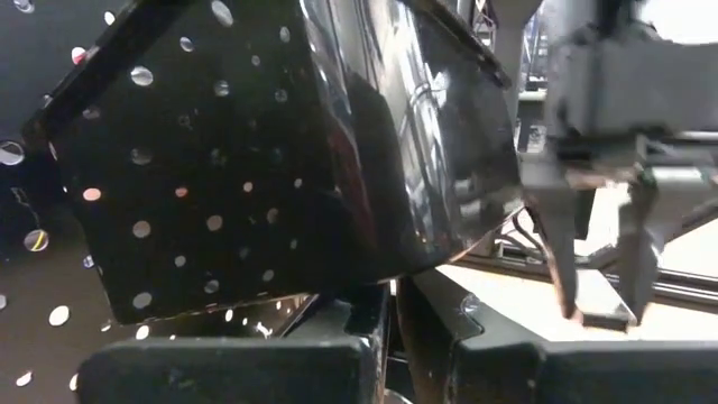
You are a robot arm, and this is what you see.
### I want to know how far the surface at (426, 211) is from the camera. Give it in cm. Round it. Just the number.
8

### What is the Euclidean distance between the surface at (385, 308) and the surface at (540, 273) in cm? Round it. Just the number.
56

### Estimate depth: the surface at (540, 273). Give it in cm. Round it. Just the number.
56

### How far is the surface at (376, 250) from me, looking through this camera in cm? Round it. Just the number.
8

### Camera-wise, the surface at (698, 182) or the surface at (385, 308), which is closer?
surface at (385, 308)

